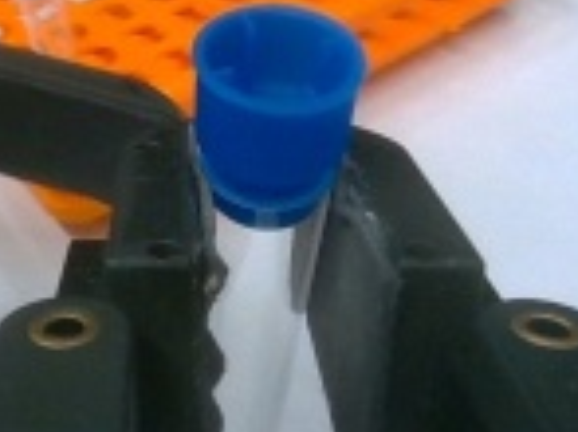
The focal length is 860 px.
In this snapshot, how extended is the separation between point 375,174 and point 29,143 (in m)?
0.10

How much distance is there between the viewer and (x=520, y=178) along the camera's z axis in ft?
1.06

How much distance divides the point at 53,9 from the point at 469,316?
0.21m

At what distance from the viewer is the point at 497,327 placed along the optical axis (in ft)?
0.24

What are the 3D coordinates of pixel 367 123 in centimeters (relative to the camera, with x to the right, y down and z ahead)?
(3.1, -3.7, 34.8)

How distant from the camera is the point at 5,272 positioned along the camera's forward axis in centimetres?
29.3

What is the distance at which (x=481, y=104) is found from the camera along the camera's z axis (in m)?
0.35

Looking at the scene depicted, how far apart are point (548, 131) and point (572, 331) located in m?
0.28

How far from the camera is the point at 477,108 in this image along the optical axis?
35.2 cm

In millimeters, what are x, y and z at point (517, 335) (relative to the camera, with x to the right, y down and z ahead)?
(18, 9, 71)

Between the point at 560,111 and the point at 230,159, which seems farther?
the point at 560,111

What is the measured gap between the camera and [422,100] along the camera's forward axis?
0.36 m

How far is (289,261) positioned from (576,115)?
0.940 ft

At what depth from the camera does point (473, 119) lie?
1.139ft

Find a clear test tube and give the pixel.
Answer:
(265, 288)

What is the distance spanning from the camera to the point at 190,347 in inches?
2.91

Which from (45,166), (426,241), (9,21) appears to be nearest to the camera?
(426,241)

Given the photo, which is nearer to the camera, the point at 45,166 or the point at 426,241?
the point at 426,241
